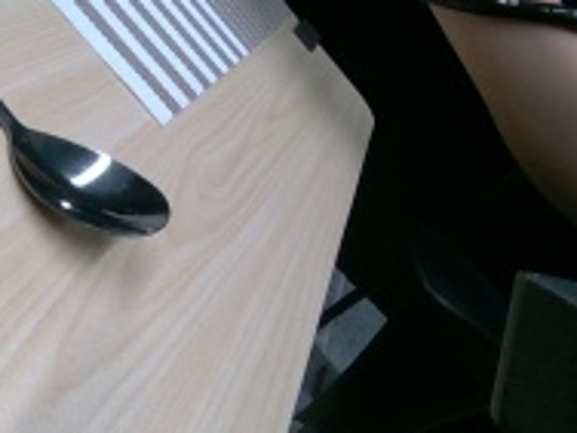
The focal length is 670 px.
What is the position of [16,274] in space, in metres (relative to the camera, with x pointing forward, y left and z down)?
(0.159, 0.068, 0.015)

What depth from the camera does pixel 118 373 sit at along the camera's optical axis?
16.8 centimetres

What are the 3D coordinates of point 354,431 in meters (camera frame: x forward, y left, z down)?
(0.557, -0.052, 0.177)

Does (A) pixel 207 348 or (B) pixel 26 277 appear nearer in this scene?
(B) pixel 26 277

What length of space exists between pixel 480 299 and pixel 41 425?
39.1 centimetres

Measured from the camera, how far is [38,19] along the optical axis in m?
0.234

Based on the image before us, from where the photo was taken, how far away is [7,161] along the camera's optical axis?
0.179 meters

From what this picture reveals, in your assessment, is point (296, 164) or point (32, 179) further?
point (296, 164)

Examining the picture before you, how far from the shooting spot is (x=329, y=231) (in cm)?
34.0

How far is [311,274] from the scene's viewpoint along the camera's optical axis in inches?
11.65

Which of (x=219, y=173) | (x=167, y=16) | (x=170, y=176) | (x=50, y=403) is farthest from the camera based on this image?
(x=167, y=16)

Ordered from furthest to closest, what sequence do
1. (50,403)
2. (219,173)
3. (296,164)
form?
(296,164), (219,173), (50,403)

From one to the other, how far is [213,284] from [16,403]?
0.325 ft

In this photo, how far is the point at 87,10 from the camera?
0.268m

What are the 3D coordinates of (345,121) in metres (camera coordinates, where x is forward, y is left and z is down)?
(0.482, -0.036, -0.065)

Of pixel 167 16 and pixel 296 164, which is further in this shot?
pixel 296 164

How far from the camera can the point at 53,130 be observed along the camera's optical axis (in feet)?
0.672

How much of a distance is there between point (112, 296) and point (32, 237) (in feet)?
0.093

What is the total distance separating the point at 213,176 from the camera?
0.275 metres

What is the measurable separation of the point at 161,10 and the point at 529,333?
276 millimetres

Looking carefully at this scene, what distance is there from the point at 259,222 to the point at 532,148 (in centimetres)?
24.6

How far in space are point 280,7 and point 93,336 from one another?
0.400 metres

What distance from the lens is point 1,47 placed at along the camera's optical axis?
0.679 ft
